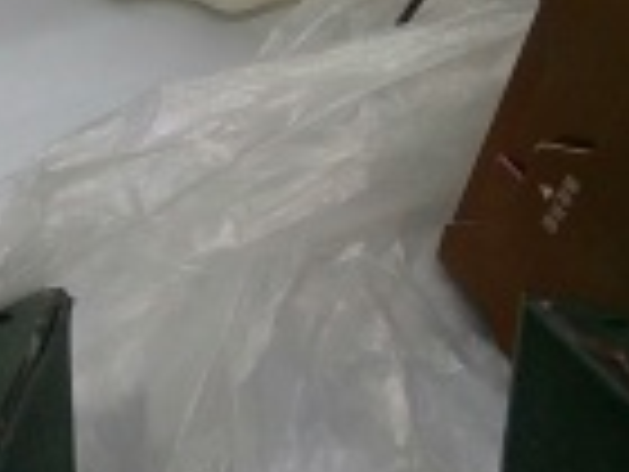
pixel (590, 29) / the bag at (258, 271) distance: 1.9 inches
depth reading for pixel (379, 267): 4.9 inches
measured depth of pixel (563, 74): 3.9 inches
3D distance between pixel (563, 74) and pixel (172, 379): 2.0 inches
the bag at (258, 271) vs pixel (590, 29) farther: the bag at (258, 271)
